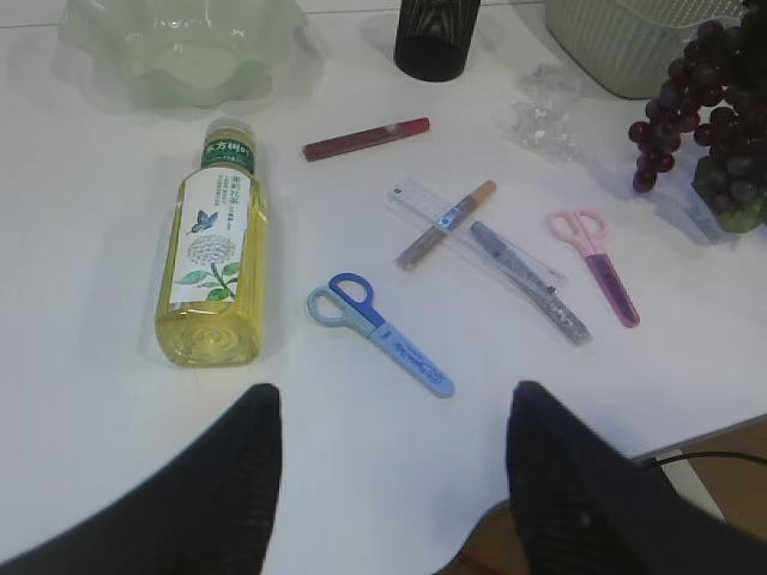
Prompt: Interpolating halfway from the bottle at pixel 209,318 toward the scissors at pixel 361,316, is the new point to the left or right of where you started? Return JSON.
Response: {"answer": "right"}

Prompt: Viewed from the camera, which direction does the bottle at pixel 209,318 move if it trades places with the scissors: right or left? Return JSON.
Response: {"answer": "right"}

